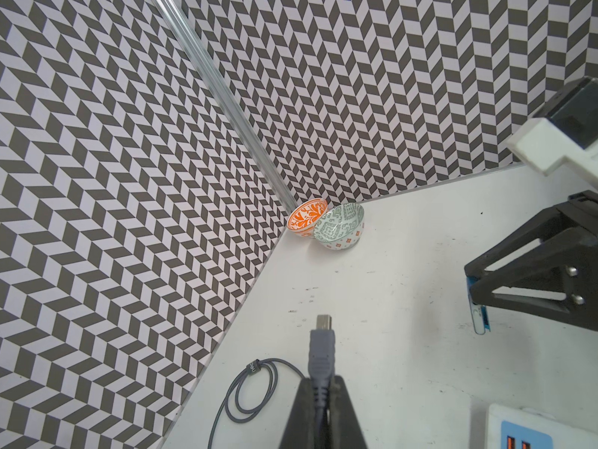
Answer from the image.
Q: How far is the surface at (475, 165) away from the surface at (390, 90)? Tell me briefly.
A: Straight line: 245 millimeters.
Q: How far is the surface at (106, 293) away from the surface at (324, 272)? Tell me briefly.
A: Straight line: 377 millimeters.
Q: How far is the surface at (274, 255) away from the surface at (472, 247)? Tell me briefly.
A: Straight line: 428 millimeters.
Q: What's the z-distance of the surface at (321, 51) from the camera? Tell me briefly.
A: Around 541 millimeters.
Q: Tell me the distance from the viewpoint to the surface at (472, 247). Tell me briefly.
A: Looks like 380 millimeters.
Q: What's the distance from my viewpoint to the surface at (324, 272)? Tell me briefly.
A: Estimated at 510 millimeters.
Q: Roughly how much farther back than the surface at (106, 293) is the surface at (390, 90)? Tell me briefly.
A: Roughly 126 millimeters.
